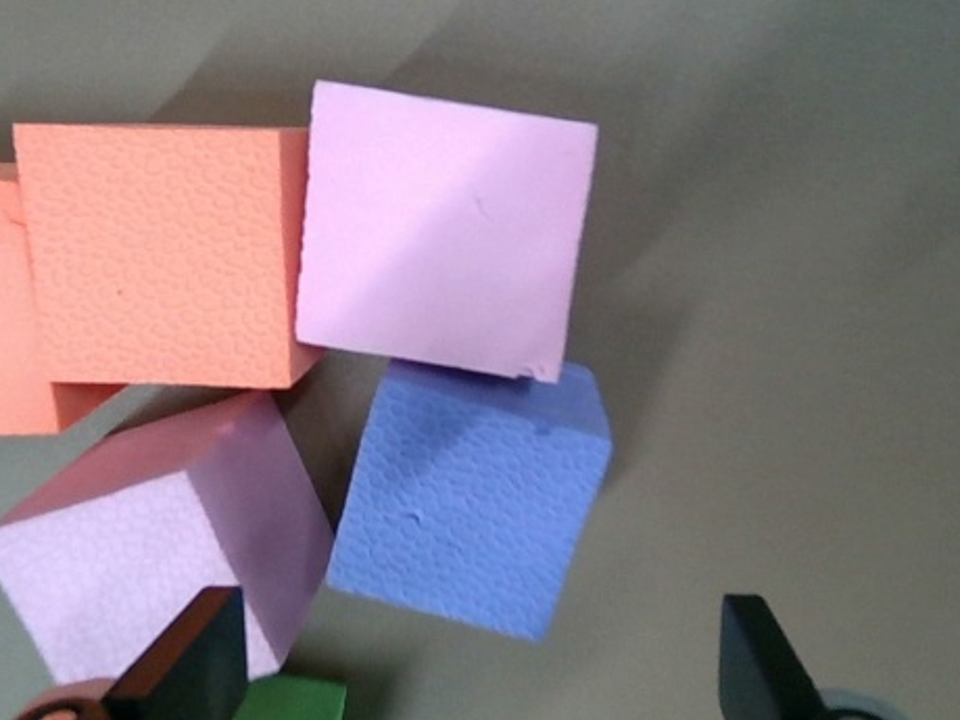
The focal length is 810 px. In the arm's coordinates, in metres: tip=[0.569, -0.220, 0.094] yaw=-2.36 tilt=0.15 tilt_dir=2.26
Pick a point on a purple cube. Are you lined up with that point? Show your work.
Purple cube: pixel (470, 499)
Spot straight below the gripper: (495, 537)
Gap right in the picture ≈ -0.006 m
Gap up in the picture ≈ 0.010 m
Picture right, in the arm's axes = (cos(yaw), sin(yaw)) = (cos(-2.36), sin(-2.36)) = (-0.710, -0.704)
Picture up, in the arm's axes = (-sin(yaw), cos(yaw)) = (0.704, -0.710)
Move = gap right × picture right + gap up × picture up = -0.006 × (-0.710, -0.704) + 0.010 × (0.704, -0.710) = (0.011, -0.003) m
Target = tip + move = (0.569, -0.220) + (0.011, -0.003) = (0.580, -0.223) m
Length of the move = √(0.011² + (-0.003)²) = 0.011 m
Lined up (within 0.02 m)? 0.011 < 0.02, so yes
